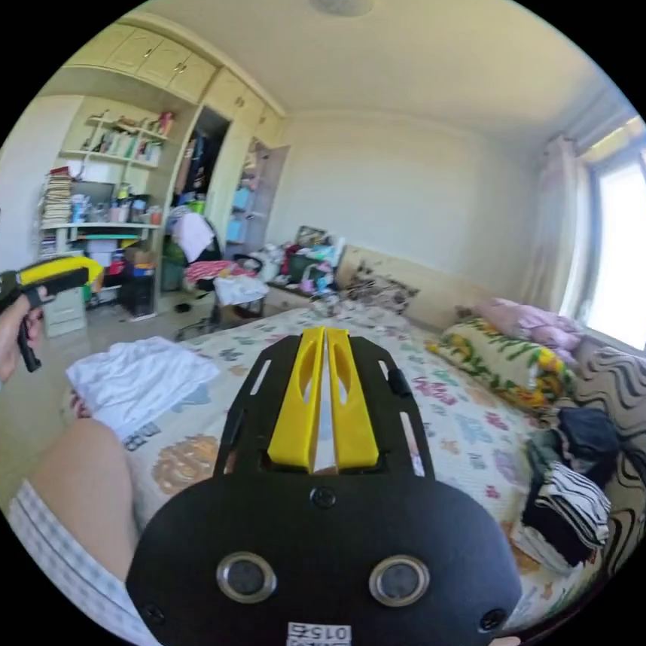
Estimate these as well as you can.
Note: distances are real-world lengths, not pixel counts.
The distance from pixel (x=257, y=312) to pixel (x=397, y=219) is 1.89 meters.
Between pixel (x=397, y=219) and pixel (x=479, y=354), the lens is nearest to pixel (x=479, y=354).
Seen from the camera, of pixel (x=159, y=467) and pixel (x=486, y=430) the further one is pixel (x=486, y=430).
From the viewpoint of this photo, pixel (x=382, y=279) is 2.08 meters away.
The depth of pixel (x=257, y=312) is 2.23 meters.
The z-distance from the camera to pixel (x=169, y=318) is 1.92 meters.
